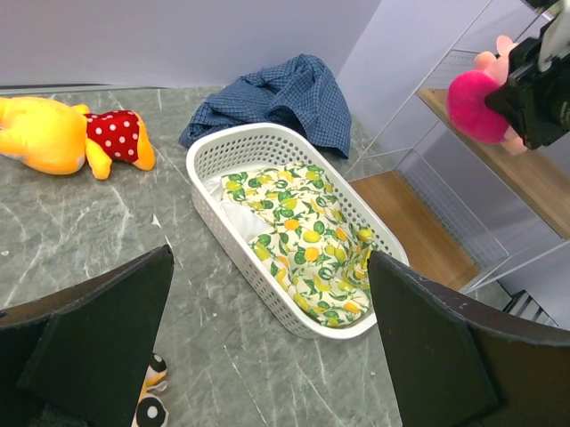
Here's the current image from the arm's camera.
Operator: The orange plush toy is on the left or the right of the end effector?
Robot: left
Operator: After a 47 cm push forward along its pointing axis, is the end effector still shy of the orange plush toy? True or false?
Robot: false
